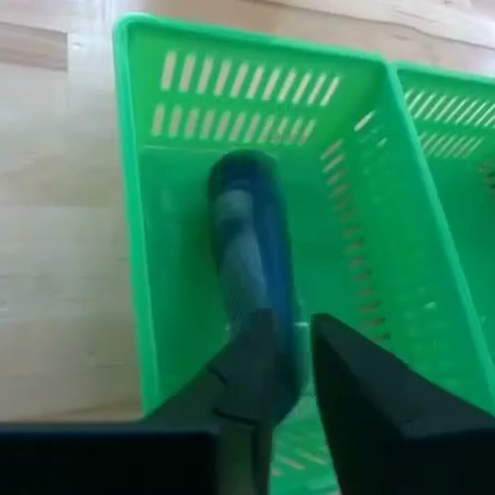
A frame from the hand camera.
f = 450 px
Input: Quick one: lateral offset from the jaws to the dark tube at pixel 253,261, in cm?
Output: 1.0 cm left
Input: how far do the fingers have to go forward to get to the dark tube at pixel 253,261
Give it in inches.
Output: Around 1.5 in
